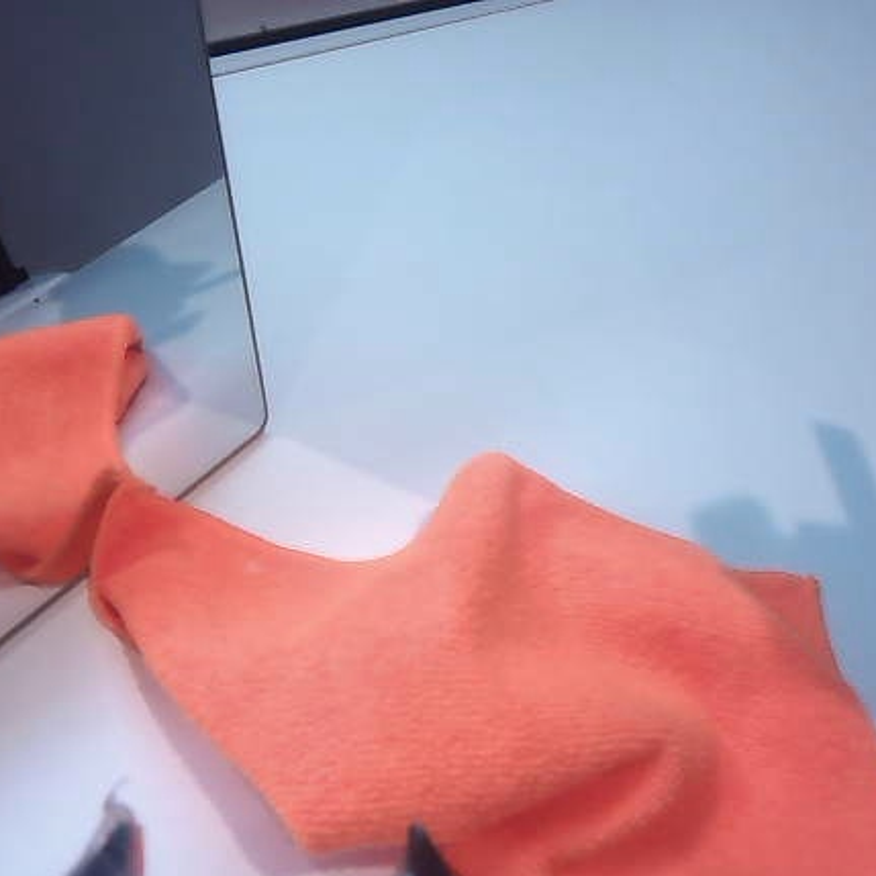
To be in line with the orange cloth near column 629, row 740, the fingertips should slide 3 inches to the right.
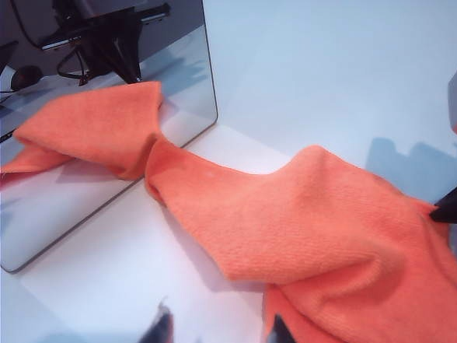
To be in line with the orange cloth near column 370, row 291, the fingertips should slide 3 inches to the right.
